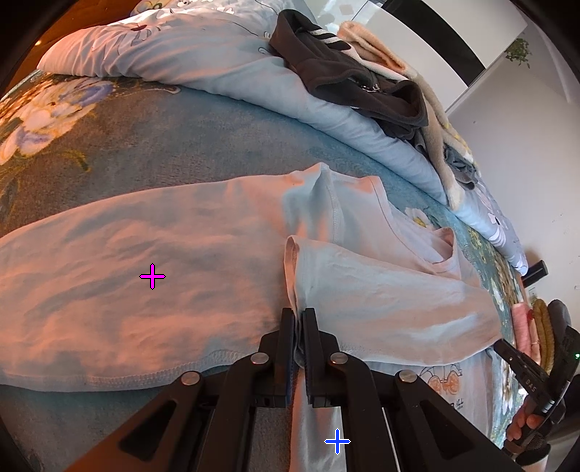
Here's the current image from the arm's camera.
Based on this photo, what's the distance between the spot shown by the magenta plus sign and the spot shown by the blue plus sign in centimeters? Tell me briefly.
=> My estimate is 14 centimeters.
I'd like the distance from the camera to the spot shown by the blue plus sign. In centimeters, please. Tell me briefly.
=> Estimated at 10 centimeters.
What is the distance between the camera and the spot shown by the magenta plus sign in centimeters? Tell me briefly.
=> Around 11 centimeters.
